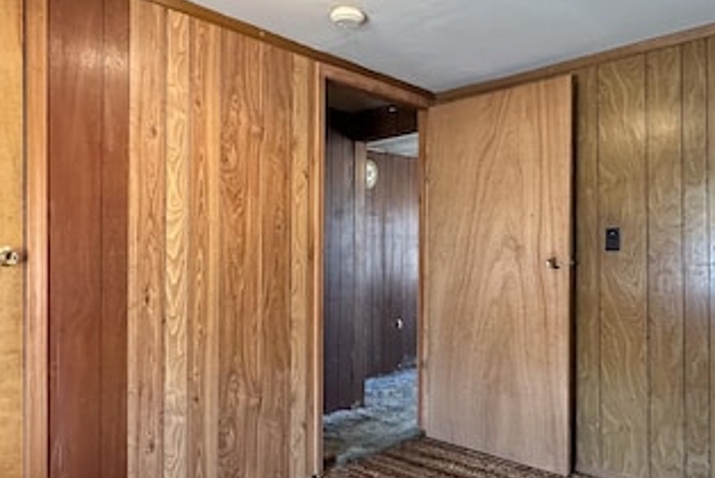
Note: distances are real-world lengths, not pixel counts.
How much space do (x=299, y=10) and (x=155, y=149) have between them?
2.76 ft

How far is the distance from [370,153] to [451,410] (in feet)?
8.82

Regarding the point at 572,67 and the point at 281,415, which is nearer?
the point at 281,415

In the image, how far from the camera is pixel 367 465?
312cm

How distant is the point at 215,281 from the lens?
8.42ft

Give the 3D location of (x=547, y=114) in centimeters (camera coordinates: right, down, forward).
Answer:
(99, -62, 327)

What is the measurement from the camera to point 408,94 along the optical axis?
368 cm

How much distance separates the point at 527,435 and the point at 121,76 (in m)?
2.62

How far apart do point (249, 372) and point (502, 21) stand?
1.91 metres

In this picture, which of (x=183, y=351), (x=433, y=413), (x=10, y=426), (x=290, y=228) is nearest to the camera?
(x=10, y=426)

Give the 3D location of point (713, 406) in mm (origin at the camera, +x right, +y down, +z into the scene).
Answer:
(1613, 773, 2672)

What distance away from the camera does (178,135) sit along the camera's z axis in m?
2.51

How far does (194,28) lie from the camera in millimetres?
2606

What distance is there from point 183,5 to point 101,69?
0.48m

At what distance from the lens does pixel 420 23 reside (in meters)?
2.81

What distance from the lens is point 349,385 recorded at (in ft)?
14.8

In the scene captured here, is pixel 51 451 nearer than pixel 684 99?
Yes

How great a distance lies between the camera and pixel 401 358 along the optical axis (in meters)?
5.84

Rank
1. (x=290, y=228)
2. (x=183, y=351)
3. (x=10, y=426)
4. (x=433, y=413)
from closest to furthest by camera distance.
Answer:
(x=10, y=426)
(x=183, y=351)
(x=290, y=228)
(x=433, y=413)

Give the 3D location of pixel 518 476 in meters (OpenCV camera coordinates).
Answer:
(0.83, 1.24, 2.98)

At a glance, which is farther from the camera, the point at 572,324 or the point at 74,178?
the point at 572,324

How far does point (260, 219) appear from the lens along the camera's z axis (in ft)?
9.10

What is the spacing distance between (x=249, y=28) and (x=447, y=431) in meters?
2.46
